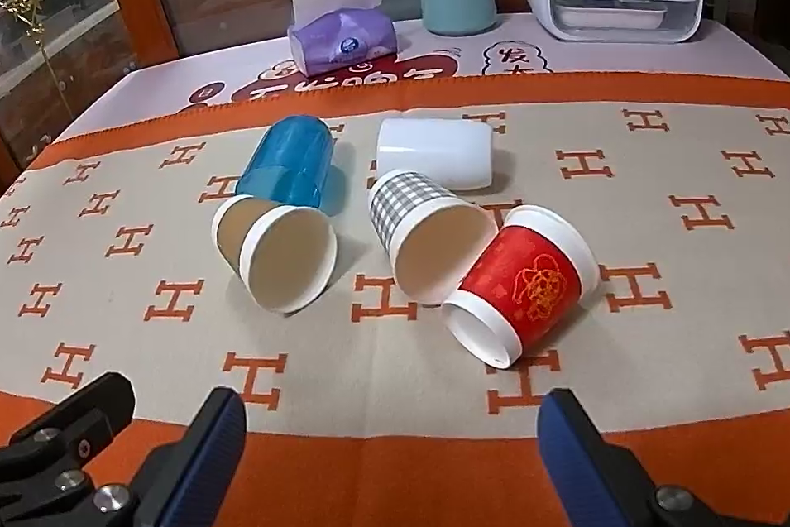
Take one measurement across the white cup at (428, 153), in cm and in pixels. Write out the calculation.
Physical size ≈ 9.0 cm
Endpoints: (376, 153), (492, 155)
Apparent size = √((492 − 376)² + (155 − 153)²) = 116 px
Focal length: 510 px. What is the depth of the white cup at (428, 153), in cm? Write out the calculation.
Distance = focal length × physical size ÷ apparent size = 510 × 9.0 ÷ 116 = 39.6 cm
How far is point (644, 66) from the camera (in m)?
0.55
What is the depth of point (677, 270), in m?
0.32
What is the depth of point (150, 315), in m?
0.37
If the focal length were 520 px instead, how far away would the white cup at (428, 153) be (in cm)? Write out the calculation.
Distance = focal length × physical size ÷ apparent size = 520 × 9.0 ÷ 116 = 40.3 cm
